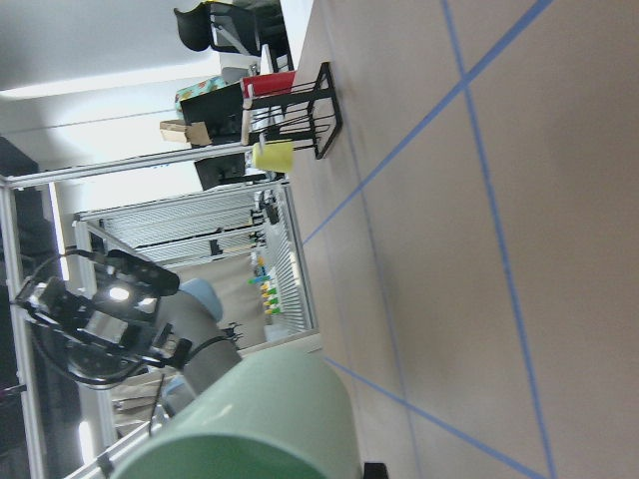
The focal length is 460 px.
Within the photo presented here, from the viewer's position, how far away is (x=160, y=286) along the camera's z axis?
56.8cm

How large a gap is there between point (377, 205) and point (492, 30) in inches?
15.88

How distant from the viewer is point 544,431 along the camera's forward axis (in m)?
0.44

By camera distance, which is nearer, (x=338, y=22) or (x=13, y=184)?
(x=338, y=22)

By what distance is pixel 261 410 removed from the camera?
118 mm

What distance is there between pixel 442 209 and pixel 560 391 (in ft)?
0.78

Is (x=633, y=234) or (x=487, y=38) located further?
(x=487, y=38)

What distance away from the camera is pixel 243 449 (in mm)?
149

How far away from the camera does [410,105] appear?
588 millimetres

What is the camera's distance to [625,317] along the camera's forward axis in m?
0.32

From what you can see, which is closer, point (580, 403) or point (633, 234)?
point (633, 234)

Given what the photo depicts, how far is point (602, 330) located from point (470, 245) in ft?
0.59

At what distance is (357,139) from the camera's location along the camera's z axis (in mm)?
817

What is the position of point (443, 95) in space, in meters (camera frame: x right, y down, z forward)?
(0.136, -0.156, 0.505)

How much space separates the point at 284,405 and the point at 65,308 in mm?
506

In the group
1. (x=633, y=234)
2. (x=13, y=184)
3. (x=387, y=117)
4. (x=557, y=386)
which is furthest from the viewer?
(x=13, y=184)

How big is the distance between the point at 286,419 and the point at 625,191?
0.29 metres

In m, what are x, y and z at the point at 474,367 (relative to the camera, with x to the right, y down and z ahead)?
(0.188, 0.158, 0.559)

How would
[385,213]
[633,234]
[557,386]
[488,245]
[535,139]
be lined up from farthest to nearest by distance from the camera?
[385,213] > [488,245] > [557,386] > [535,139] > [633,234]

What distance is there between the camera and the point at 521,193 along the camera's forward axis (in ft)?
1.34

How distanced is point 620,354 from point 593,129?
16.5 centimetres

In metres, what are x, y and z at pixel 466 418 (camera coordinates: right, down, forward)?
(0.194, 0.239, 0.608)

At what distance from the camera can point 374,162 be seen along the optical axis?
2.473 feet
